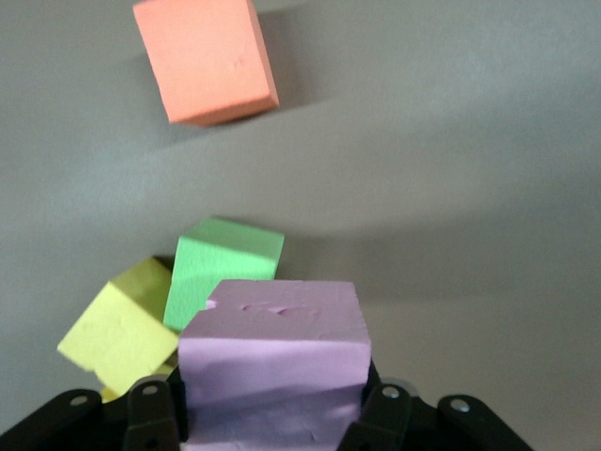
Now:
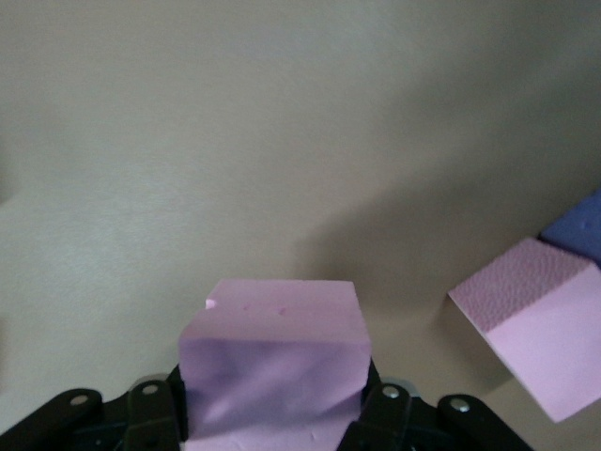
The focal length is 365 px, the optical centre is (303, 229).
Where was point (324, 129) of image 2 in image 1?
[571, 354]
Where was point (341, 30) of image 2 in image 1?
out of view
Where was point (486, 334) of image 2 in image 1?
out of view
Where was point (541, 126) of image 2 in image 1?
out of view
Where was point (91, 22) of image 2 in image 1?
[449, 217]
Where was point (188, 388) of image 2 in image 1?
on the gripper
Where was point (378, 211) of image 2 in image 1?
[577, 420]
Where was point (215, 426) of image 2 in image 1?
moved
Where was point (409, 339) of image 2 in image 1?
out of view
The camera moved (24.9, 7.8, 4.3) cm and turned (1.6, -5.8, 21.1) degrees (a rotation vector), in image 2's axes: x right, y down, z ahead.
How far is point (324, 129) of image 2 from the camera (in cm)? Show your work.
In image 1: (571, 354)
Lens distortion: small
With the camera's turn undone = (571, 354) rotated by (-1.6, 5.8, -21.1) degrees = (667, 254)
Disparity in x = 667 - 324 = 343 px
Pixels from centre = 667 - 303 = 364 px
Depth = (focal length * move right - pixels from centre * move ahead) / disparity = (365 * 24.9 - 364 * 4.3) / 343 = (9088.5 - 1565.2) / 343 = 7523.3 / 343 = 21.9 cm
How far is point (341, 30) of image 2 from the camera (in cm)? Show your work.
In image 1: out of view, so can't triangulate
Depth by eye ~ 20.6 cm
